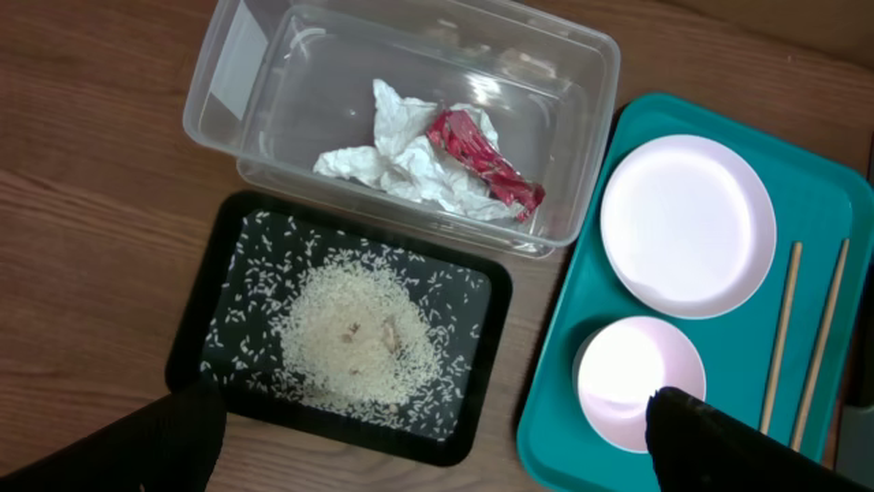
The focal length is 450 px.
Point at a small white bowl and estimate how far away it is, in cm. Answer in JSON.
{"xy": [638, 357], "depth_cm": 44.6}
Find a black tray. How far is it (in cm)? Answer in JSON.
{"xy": [250, 403], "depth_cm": 40.7}
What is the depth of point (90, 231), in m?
0.41
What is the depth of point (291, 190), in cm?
43.0
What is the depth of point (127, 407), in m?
0.40
